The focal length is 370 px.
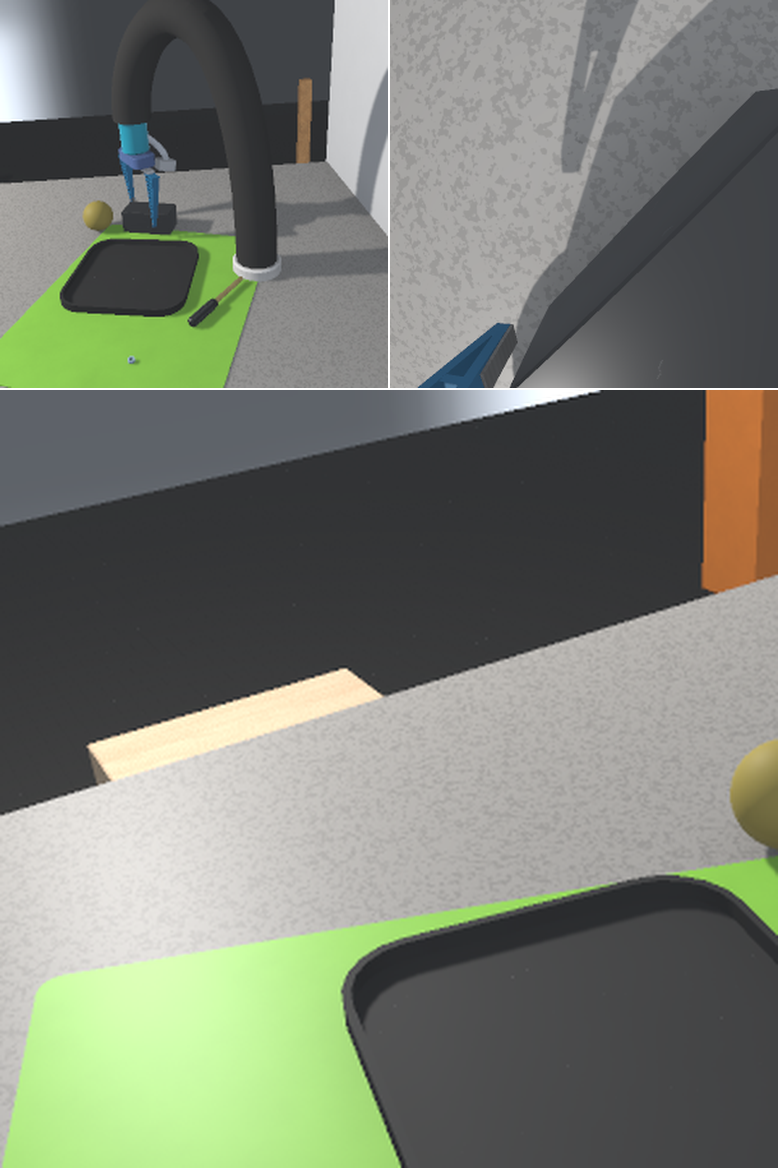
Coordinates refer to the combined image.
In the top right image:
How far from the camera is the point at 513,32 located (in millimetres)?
119

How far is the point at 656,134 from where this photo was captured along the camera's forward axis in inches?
4.66

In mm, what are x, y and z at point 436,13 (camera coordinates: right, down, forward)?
(-59, -67, 123)

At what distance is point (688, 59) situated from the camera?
0.111 metres

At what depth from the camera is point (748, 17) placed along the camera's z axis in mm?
103

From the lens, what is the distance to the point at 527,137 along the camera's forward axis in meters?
0.127

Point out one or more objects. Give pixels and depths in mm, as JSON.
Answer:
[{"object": "box", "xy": [724, 286], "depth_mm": 72}]

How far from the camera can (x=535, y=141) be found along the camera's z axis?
0.127 m

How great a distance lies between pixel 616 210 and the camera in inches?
4.99

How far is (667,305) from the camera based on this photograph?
0.076m

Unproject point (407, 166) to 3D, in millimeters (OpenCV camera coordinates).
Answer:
(-72, -11, 139)
